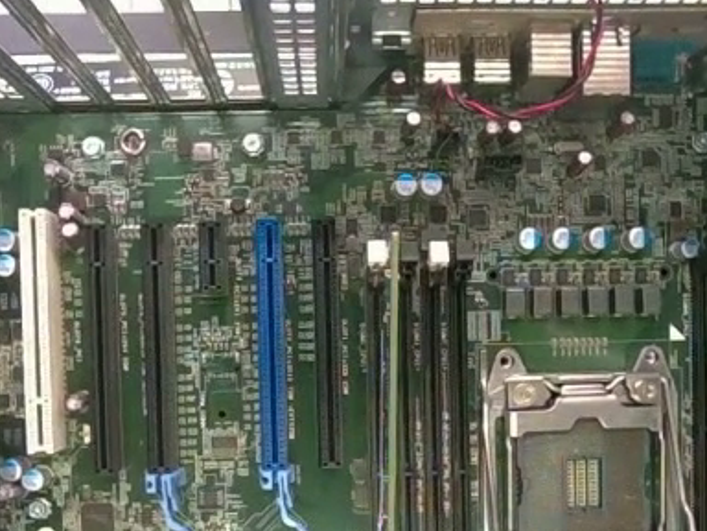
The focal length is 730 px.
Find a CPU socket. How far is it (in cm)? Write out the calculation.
Location: (588, 517)
Endpoints: (480, 485), (683, 476)
Size in pixels = √((683 - 480)² + (485 - 476)²) = 203 px
Real size ≈ 7.9 cm
Depth = focal length × real size / size in pixels = 730 × 7.9 / 203 = 28.4 cm
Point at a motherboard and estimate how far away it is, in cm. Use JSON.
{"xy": [289, 360], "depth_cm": 27.3}
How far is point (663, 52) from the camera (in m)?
0.266
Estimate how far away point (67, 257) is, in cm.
26.7
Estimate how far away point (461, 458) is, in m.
0.275
